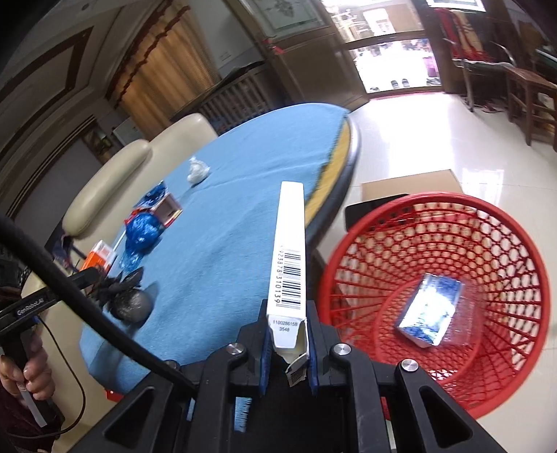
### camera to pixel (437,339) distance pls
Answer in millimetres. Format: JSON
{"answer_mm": 186}

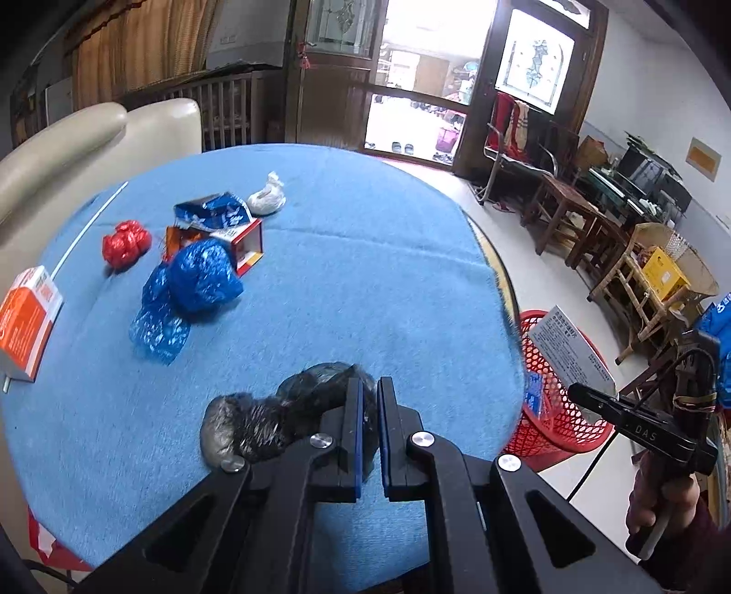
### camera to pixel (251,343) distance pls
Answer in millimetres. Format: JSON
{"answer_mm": 238}

